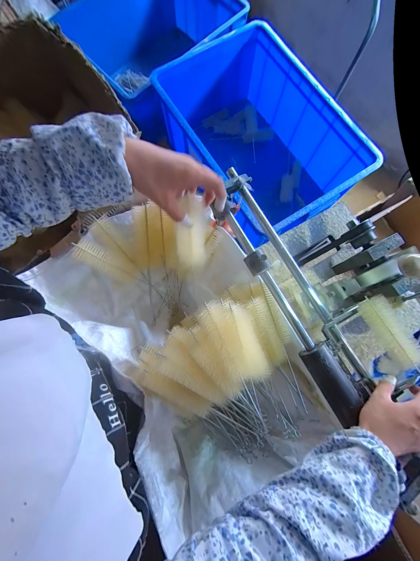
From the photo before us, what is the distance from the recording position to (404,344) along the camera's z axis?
0.455m

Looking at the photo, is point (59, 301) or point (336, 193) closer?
point (59, 301)

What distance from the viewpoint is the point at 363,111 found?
1202 mm

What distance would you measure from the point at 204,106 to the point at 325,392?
1.127 metres

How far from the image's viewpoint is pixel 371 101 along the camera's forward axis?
3.784ft

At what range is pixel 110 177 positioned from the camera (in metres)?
0.246

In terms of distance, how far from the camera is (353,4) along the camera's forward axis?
1.036m

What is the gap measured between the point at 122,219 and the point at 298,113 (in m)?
0.743

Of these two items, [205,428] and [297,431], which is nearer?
[297,431]

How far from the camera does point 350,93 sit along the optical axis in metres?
1.178

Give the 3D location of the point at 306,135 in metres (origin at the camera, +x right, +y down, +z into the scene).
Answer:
(0.345, -0.519, 0.825)

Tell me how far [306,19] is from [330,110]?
996 millimetres

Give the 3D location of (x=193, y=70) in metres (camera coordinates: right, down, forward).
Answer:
(-0.057, -0.736, 0.806)

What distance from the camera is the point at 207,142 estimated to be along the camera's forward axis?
0.961 meters

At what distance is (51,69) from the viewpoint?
0.543m

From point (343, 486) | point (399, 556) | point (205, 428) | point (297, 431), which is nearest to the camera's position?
point (343, 486)

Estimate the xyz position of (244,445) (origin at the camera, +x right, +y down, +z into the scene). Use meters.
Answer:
(0.065, 0.310, 0.431)

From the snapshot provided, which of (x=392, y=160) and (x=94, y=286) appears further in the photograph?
(x=392, y=160)

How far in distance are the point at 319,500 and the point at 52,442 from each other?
28.4 cm

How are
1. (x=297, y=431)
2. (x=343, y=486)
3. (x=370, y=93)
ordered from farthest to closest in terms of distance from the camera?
(x=370, y=93), (x=297, y=431), (x=343, y=486)

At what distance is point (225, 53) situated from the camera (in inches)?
31.35

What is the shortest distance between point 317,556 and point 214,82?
1237 millimetres

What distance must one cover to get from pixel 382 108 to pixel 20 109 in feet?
5.012
